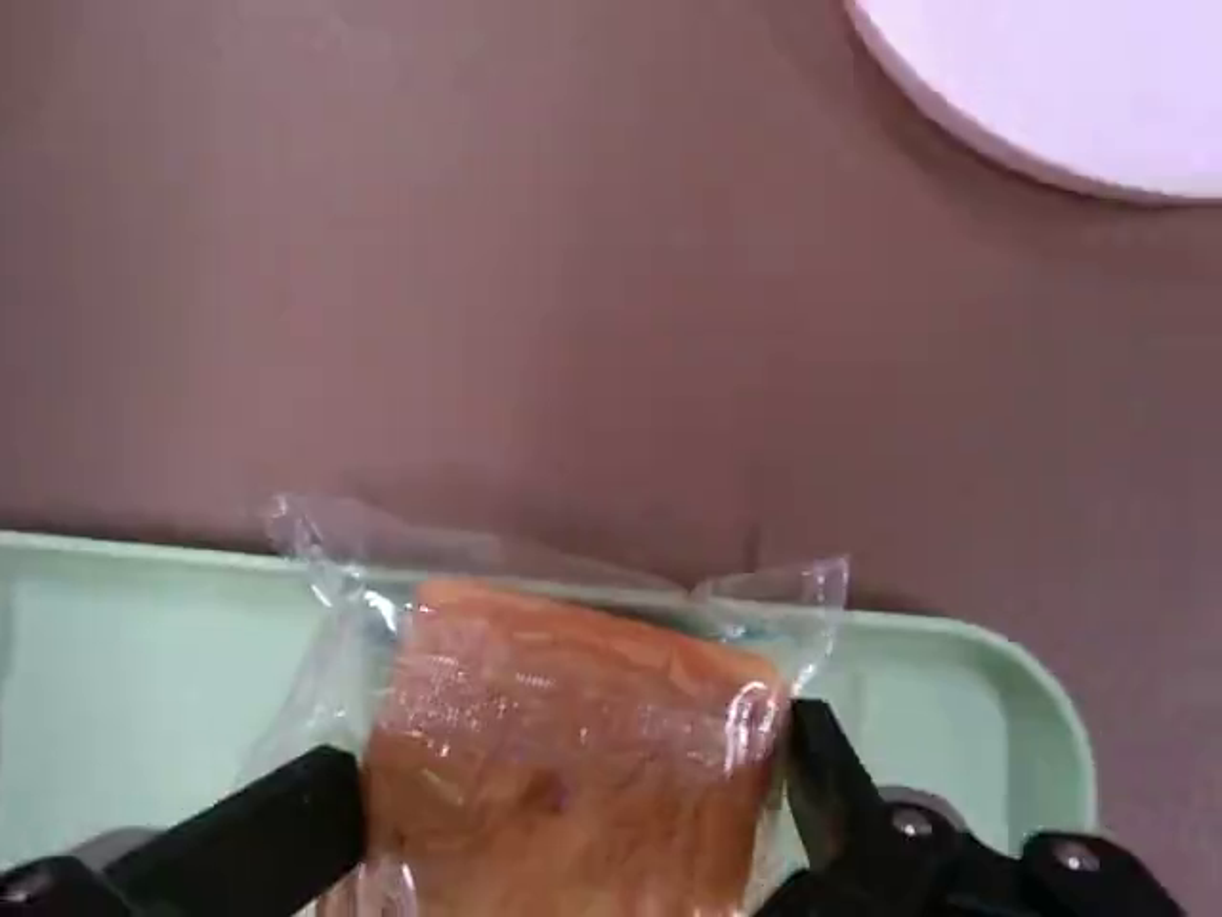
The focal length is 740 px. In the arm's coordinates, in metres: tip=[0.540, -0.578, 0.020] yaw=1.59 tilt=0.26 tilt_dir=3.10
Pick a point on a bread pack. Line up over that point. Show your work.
Bread pack: pixel (575, 767)
Where the gripper would land: (575, 709)
Gap right in the image ≈ 0.002 m
Gap up in the image ≈ -0.004 m
Image right, in the arm's axes = (cos(yaw), sin(yaw)) = (cos(1.59), sin(1.59)) = (-0.019, 1.000)
Image up, in the arm's axes = (-sin(yaw), cos(yaw)) = (-1.000, -0.019)
Move = gap right × image right + gap up × image up = 0.002 × (-0.019, 1.000) + (-0.004) × (-1.000, -0.019) = (0.004, 0.002) m
New position = tip + move = (0.540, -0.578) + (0.004, 0.002) = (0.544, -0.576) m
Distance to move = √(0.004² + 0.002²) = 0.004 m
Lined up already (within 0.02 m)? 0.004 < 0.02, so yes
